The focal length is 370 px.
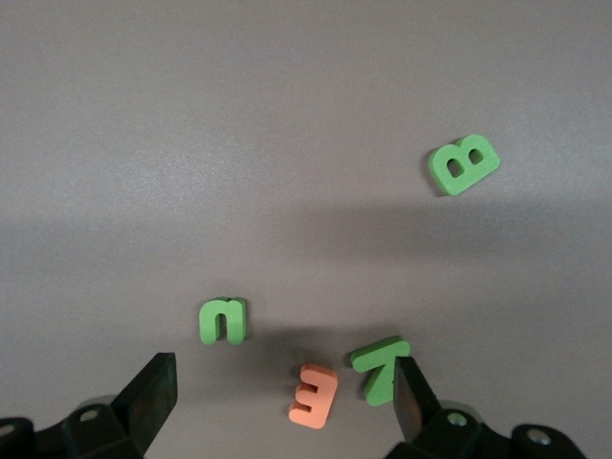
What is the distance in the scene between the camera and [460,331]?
0.669 ft

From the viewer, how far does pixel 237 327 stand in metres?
0.197

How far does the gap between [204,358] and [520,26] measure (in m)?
0.245

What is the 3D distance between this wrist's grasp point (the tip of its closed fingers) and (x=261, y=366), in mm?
48

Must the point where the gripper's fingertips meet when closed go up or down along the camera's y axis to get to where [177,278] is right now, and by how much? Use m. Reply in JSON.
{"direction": "up", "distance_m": 0.037}

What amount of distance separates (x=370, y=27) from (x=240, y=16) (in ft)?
0.223

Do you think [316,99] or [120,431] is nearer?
[120,431]

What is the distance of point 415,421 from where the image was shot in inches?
4.65

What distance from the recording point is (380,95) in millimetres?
194

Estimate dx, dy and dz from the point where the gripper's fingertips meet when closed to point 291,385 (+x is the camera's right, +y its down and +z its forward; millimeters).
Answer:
(0, 24, 44)

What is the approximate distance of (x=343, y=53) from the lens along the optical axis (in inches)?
7.59

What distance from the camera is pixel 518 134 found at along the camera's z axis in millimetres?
195

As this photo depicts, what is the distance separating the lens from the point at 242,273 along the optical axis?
0.667ft

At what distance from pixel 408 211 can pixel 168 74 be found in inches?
5.79

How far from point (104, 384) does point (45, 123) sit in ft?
0.485

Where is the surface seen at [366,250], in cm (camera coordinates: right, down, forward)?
(3.1, 0.9, 20.1)

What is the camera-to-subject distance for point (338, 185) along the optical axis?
19.8cm

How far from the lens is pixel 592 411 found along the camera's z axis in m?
0.207

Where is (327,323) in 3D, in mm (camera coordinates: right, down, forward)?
(10, 50, 205)

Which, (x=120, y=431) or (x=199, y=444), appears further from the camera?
(x=199, y=444)

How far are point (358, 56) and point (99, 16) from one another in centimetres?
13.7

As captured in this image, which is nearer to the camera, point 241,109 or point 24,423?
point 24,423

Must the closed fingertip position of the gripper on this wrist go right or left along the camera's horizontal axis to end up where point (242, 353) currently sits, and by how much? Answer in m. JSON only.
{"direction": "left", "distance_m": 0.027}

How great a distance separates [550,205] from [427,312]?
0.087 metres

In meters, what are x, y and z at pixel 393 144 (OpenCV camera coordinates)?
(0.045, -0.047, 0.196)
